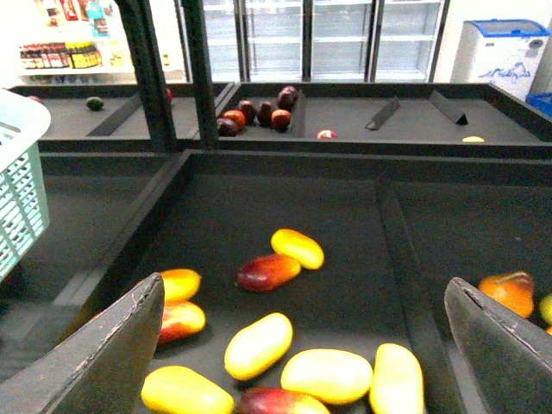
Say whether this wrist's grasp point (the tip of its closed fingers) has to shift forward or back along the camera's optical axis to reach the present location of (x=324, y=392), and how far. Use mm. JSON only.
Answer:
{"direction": "forward", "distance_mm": 344}

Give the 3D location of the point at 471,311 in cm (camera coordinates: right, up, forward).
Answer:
(5.0, -2.6, 8.8)

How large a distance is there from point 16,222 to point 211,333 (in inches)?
12.58

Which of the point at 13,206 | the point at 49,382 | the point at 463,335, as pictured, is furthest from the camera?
the point at 13,206

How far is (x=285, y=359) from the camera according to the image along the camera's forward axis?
52.2 centimetres

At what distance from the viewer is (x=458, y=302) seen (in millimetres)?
94

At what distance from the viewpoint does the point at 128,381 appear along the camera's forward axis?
0.080m

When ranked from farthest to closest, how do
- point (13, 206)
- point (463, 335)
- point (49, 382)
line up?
point (13, 206), point (463, 335), point (49, 382)

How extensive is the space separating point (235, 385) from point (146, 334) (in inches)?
17.81

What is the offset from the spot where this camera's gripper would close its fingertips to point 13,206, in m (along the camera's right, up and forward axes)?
(-0.349, 0.028, 0.340)

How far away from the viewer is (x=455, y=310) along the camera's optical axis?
0.096 meters

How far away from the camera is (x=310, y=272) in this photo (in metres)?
0.684

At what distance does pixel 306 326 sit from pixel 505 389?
1.708 ft

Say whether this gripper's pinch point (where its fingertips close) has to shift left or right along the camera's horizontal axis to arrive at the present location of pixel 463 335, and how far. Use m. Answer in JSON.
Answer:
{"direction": "right", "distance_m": 0.043}

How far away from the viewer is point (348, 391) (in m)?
0.440

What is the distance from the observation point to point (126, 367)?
79 mm

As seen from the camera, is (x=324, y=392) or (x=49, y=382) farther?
(x=324, y=392)

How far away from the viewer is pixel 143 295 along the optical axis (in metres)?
0.086

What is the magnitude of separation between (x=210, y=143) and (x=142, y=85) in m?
0.225

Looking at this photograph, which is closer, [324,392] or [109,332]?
[109,332]

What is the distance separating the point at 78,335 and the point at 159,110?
920mm

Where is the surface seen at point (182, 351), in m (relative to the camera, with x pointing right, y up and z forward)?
(-0.143, -0.214, 0.521)

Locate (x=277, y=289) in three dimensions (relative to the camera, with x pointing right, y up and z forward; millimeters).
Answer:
(2, -148, 649)

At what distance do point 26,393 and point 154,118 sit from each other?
0.943 m

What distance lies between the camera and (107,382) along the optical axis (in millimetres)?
72

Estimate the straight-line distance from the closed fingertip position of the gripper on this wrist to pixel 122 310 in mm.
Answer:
48
